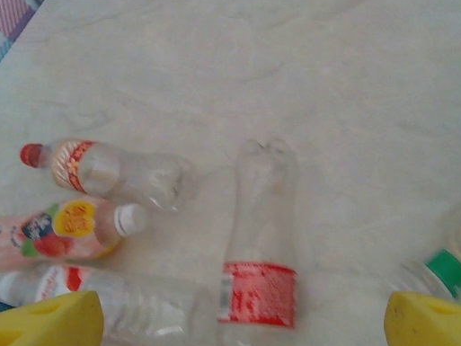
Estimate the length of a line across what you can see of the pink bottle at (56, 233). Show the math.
Actual size ≈ 5.7 cm
Endpoints: (50, 206), (63, 260)
Size in pixels = √((63 - 50)² + (260 - 206)²) = 56 px
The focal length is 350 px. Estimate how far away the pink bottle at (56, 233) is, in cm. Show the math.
Depth = focal length · actual size / size in pixels = 350 · 5.7 / 56 = 35.6 cm
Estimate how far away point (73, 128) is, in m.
0.500
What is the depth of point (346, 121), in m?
0.372
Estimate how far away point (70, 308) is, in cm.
7.8
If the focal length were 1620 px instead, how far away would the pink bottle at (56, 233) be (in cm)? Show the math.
Depth = focal length · actual size / size in pixels = 1620 · 5.7 / 56 = 164.9 cm
